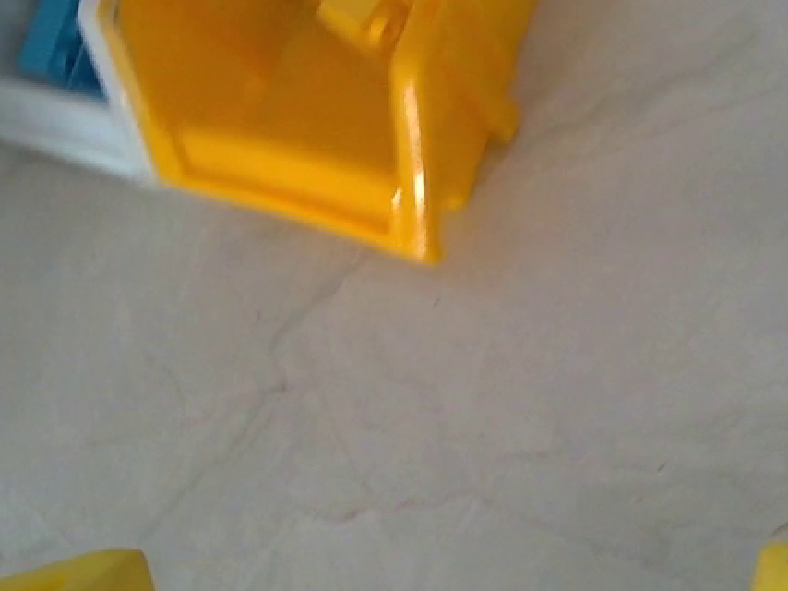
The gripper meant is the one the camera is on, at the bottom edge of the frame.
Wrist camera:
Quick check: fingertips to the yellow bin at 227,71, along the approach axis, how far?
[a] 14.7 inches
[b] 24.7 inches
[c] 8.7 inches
c
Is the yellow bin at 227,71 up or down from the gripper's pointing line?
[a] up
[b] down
a
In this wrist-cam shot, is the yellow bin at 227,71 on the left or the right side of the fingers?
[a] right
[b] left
b
